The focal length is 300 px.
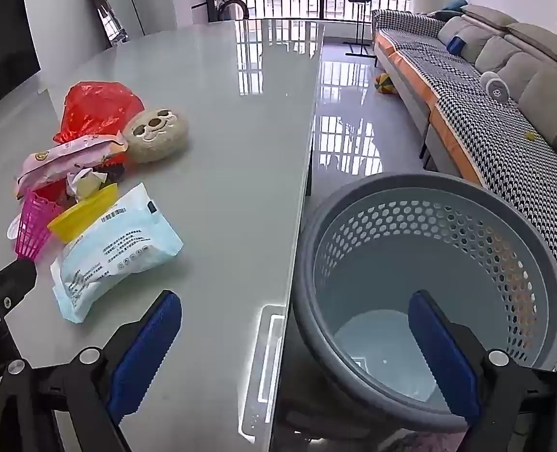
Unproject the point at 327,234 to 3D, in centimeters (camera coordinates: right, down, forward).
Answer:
(4.5, 0.8, 27.3)

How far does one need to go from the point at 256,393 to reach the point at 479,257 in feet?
1.00

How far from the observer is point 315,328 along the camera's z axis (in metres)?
0.19

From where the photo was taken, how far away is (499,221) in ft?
0.86

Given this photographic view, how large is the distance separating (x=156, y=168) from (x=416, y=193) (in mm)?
284

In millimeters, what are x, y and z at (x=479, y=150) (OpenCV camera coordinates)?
(657, -249, 786)

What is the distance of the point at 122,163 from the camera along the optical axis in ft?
0.96

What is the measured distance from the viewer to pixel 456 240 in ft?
1.04

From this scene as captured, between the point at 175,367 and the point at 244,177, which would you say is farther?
the point at 244,177

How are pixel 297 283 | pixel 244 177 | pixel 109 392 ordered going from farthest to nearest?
1. pixel 244 177
2. pixel 297 283
3. pixel 109 392

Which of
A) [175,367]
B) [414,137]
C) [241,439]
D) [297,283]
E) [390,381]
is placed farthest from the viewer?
[414,137]

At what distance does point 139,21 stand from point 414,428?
269.0 centimetres

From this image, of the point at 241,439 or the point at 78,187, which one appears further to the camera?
the point at 78,187

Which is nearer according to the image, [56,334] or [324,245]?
[56,334]

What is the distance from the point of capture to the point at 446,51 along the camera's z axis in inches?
66.59

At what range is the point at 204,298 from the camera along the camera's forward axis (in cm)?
18.7

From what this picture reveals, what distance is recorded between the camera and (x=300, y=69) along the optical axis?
45.7cm

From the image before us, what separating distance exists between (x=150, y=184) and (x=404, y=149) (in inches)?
62.66

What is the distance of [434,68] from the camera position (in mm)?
1288

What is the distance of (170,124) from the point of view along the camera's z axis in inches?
10.70

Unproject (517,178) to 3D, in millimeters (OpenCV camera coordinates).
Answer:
(715, -140, 664)

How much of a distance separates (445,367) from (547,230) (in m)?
0.79

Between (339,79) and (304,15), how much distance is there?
1697 millimetres
